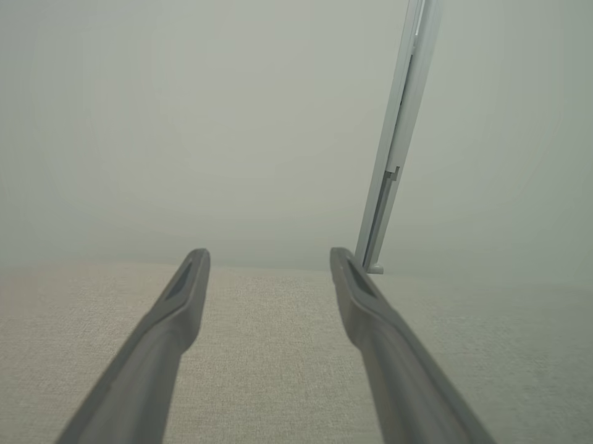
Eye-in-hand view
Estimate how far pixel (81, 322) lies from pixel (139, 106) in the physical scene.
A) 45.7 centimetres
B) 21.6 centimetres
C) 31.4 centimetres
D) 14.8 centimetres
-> A) 45.7 centimetres
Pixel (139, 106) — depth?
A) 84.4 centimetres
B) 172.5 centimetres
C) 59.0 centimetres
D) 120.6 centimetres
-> C) 59.0 centimetres
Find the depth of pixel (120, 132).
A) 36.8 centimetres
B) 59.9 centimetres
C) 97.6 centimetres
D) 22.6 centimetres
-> B) 59.9 centimetres
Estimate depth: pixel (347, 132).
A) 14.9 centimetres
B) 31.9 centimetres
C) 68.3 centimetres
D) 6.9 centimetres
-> C) 68.3 centimetres
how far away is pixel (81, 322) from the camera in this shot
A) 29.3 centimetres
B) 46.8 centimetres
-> A) 29.3 centimetres
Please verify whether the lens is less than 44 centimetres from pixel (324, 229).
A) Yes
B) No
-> B) No
